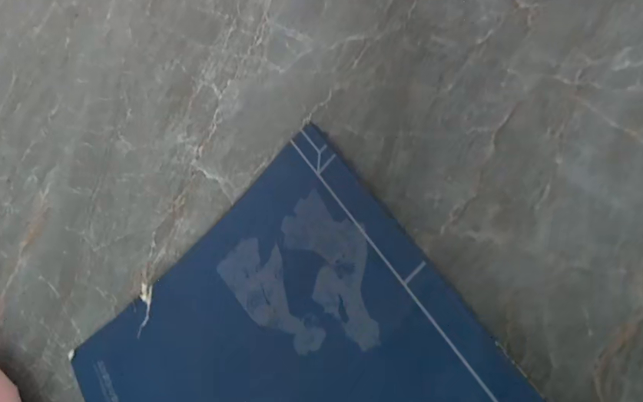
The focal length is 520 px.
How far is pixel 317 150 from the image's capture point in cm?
19.1

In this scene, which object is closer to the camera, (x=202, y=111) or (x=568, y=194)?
(x=568, y=194)

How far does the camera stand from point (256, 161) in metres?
0.218

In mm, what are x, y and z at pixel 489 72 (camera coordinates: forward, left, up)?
(174, -57, 42)

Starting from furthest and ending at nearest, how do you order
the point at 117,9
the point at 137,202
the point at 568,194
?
the point at 117,9 → the point at 137,202 → the point at 568,194

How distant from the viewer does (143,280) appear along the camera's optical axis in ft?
0.773

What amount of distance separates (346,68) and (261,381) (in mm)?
113

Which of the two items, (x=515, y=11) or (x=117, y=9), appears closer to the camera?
(x=515, y=11)

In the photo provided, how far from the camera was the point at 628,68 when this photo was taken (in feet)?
0.503

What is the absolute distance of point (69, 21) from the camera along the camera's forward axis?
1.040 feet

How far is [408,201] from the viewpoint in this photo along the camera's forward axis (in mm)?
180

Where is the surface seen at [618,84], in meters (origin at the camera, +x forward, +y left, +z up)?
(0.154, -0.089, 0.033)

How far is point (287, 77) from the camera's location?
21.8 cm

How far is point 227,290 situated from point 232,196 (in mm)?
42

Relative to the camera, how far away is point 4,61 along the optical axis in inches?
13.75

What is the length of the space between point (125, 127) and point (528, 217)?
0.200 meters

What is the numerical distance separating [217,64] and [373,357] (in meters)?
0.146

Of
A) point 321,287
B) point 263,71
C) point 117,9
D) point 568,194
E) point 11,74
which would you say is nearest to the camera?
point 568,194

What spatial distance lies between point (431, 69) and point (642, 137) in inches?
2.73

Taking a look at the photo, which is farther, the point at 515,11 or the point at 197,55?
the point at 197,55

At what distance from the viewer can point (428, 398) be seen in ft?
0.506

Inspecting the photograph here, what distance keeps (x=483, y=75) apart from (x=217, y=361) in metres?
0.132

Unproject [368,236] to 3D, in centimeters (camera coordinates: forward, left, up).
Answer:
(17.4, -1.5, -1.0)
